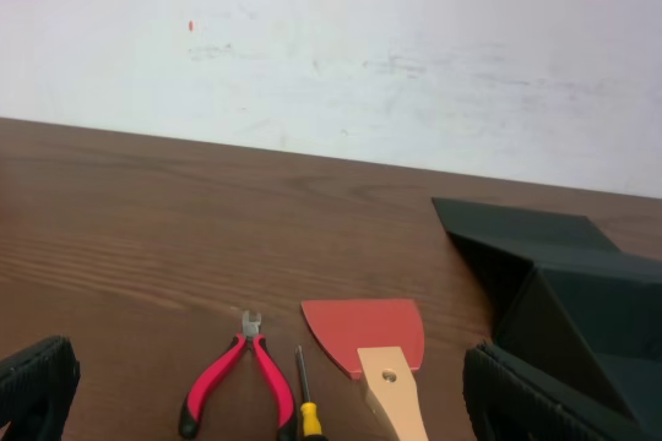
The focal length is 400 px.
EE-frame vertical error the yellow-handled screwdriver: Down 14.6 centimetres
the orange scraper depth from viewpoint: 30.5 centimetres
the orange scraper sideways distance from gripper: Right 7.4 centimetres
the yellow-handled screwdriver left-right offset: Right 2.4 centimetres
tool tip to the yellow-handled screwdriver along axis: 9.4 centimetres
